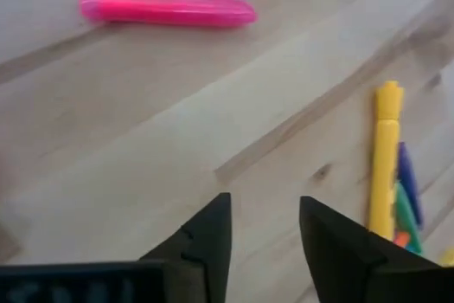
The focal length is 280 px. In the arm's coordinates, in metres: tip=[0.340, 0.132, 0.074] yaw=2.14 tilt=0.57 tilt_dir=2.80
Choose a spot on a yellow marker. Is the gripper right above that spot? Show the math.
Yellow marker: pixel (390, 92)
Where the gripper would land: (216, 192)
Gap right in the image ≈ 0.134 m
Gap up in the image ≈ 0.069 m
Image right, in the arm's axes = (cos(yaw), sin(yaw)) = (cos(2.14), sin(2.14)) = (-0.539, 0.842)
Image up, in the arm's axes = (-sin(yaw), cos(yaw)) = (-0.842, -0.539)
Move = gap right × image right + gap up × image up = 0.134 × (-0.539, 0.842) + 0.069 × (-0.842, -0.539) = (-0.130, 0.076) m
New position = tip + move = (0.340, 0.132) + (-0.130, 0.076) = (0.210, 0.208) m
Length of the move = √((-0.130)² + 0.076²) = 0.151 m
Lined up (within 0.02 m)? 0.151 ≥ 0.02, so no
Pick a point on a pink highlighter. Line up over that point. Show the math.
Pink highlighter: pixel (215, 13)
Where the gripper would land: (216, 192)
Gap right in the image ≈ -0.005 m
Gap up in the image ≈ 0.096 m
Image right, in the arm's axes = (cos(yaw), sin(yaw)) = (cos(2.14), sin(2.14)) = (-0.539, 0.842)
Image up, in the arm's axes = (-sin(yaw), cos(yaw)) = (-0.842, -0.539)
Move = gap right × image right + gap up × image up = -0.005 × (-0.539, 0.842) + 0.096 × (-0.842, -0.539) = (-0.078, -0.056) m
New position = tip + move = (0.340, 0.132) + (-0.078, -0.056) = (0.262, 0.076) m
Length of the move = √((-0.078)² + (-0.056)²) = 0.096 m
Lined up already (within 0.02 m)? 0.096 ≥ 0.02, so no
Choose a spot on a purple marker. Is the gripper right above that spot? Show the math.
Purple marker: pixel (406, 171)
Where the gripper would land: (216, 192)
Gap right in the image ≈ 0.160 m
Gap up in the image ≈ 0.007 m
Image right, in the arm's axes = (cos(yaw), sin(yaw)) = (cos(2.14), sin(2.14)) = (-0.539, 0.842)
Image up, in the arm's axes = (-sin(yaw), cos(yaw)) = (-0.842, -0.539)
Move = gap right × image right + gap up × image up = 0.160 × (-0.539, 0.842) + 0.007 × (-0.842, -0.539) = (-0.092, 0.131) m
New position = tip + move = (0.340, 0.132) + (-0.092, 0.131) = (0.248, 0.263) m
Length of the move = √((-0.092)² + 0.131²) = 0.160 m
Lined up (within 0.02 m)? 0.160 ≥ 0.02, so no
